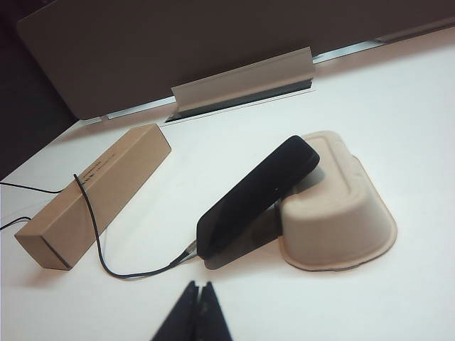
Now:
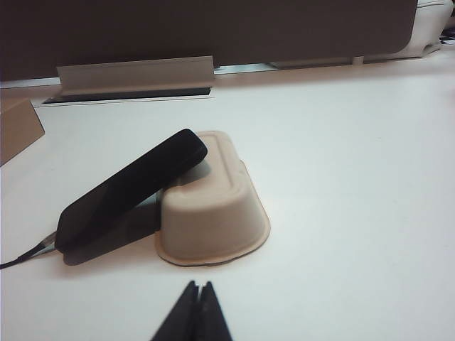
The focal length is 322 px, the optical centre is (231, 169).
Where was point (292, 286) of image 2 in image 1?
[429, 293]
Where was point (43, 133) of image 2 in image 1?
[170, 150]
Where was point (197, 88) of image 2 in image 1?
[298, 82]
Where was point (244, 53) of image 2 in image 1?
[344, 35]
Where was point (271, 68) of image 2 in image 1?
[374, 45]
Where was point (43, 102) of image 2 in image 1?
[165, 121]
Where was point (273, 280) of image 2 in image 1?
[407, 287]
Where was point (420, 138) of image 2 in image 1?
out of view
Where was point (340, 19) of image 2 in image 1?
out of view
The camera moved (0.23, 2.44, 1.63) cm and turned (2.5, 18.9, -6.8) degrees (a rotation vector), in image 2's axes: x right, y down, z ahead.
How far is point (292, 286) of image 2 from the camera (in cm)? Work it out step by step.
Same point in image 1: (429, 293)
Lens distortion: small
Without the rotation = (429, 293) rotated by (-2.5, -18.9, 6.8) degrees = (291, 308)
Disparity in y = 308 − 286 = 22 px
Pixels from centre = 308 − 169 = 139 px
Depth = (focal length × move down − pixels from centre × move ahead) / disparity = (322 × 2.44 − 139 × 1.63) / 22 = (785.68 − 226.57) / 22 = 559.11 / 22 = 25.4 cm
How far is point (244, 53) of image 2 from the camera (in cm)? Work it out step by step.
Same point in image 1: (344, 35)
Lens distortion: small
Without the rotation = (344, 35) rotated by (-2.5, -18.9, 6.8) degrees = (246, 66)
Disparity in y = 66 − 53 = 13 px
Pixels from centre = 66 − 169 = -103 px
Depth = (focal length × move down − pixels from centre × move ahead) / disparity = (322 × 2.44 − (-103) × 1.63) / 13 = (785.68 − (-167.89)) / 13 = 953.57 / 13 = 73.4 cm
